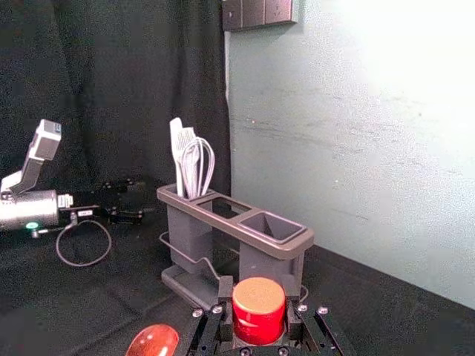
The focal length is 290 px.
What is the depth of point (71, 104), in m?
0.816
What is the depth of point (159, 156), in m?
1.039
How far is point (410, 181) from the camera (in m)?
0.718
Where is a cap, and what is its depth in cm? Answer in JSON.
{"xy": [259, 310], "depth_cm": 13.1}
